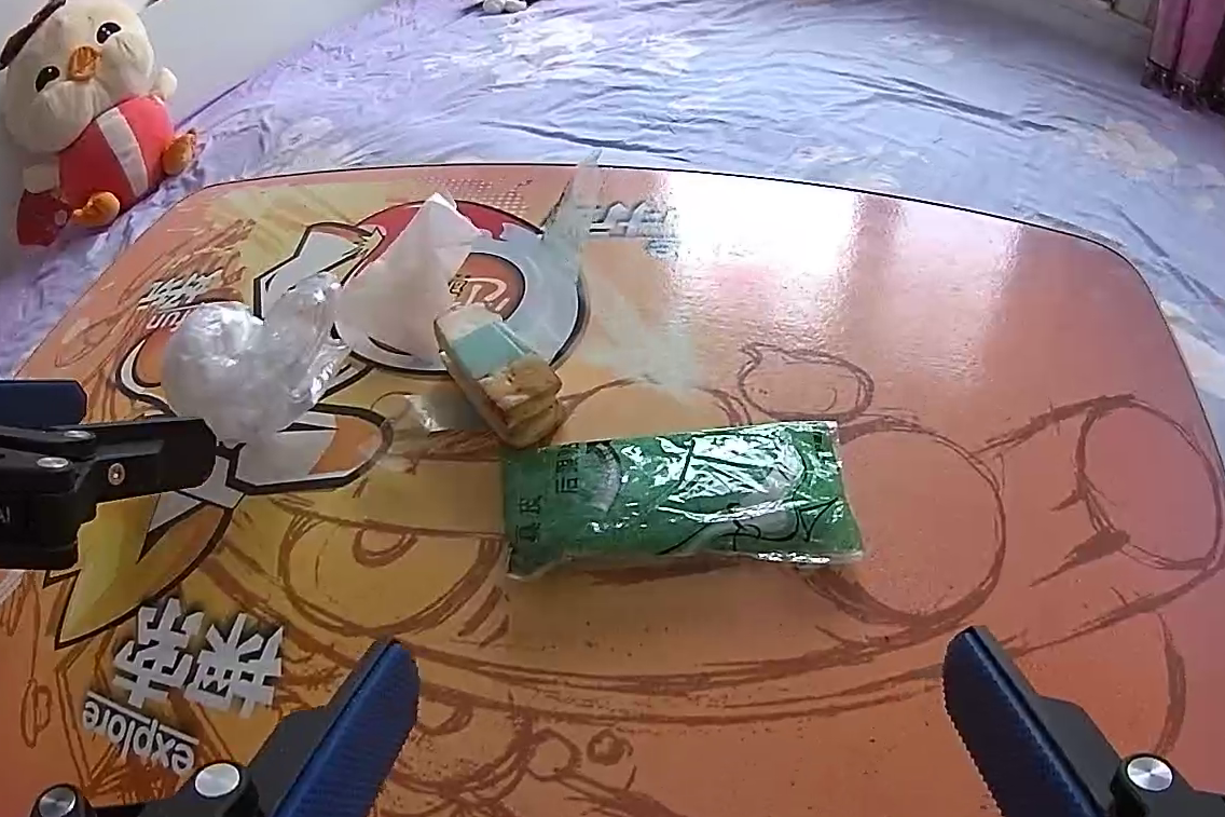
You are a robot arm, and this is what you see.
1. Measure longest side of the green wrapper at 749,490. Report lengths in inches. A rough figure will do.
3
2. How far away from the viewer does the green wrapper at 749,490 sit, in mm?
161
